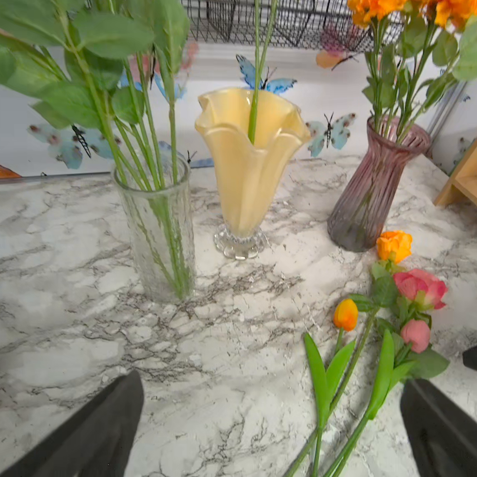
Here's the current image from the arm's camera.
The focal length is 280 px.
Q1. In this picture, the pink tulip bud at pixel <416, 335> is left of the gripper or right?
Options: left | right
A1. right

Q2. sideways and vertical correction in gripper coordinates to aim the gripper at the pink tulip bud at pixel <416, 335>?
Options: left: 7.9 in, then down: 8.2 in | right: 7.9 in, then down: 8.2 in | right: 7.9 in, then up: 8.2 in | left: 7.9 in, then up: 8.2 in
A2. right: 7.9 in, then down: 8.2 in

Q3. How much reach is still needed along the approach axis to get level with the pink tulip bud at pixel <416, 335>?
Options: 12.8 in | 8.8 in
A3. 8.8 in

